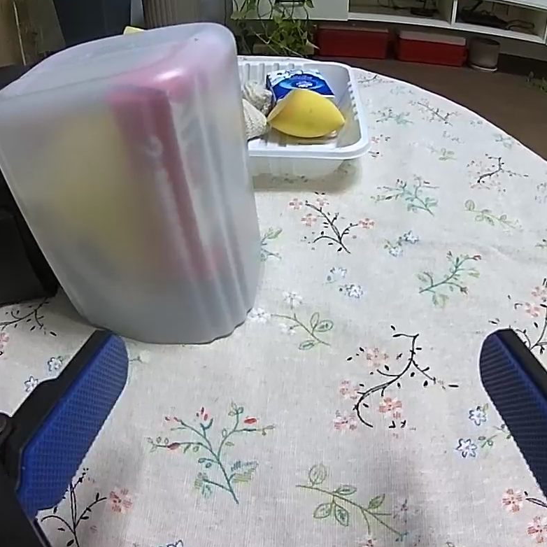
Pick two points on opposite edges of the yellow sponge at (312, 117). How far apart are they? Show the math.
Real size ≈ 5.3 cm
Opposite edges: (277, 102), (338, 129)
Apparent size = √((338 − 277)² + (129 − 102)²) = 67 px
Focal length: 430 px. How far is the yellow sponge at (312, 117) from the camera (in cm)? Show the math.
Depth = focal length × real size ÷ apparent size = 430 × 5.3 ÷ 67 = 34.0 cm
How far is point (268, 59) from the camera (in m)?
0.522
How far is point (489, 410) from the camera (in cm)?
15.9
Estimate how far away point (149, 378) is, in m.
0.172
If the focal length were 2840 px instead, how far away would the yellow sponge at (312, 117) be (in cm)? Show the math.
Depth = focal length × real size ÷ apparent size = 2840 × 5.3 ÷ 67 = 224.7 cm
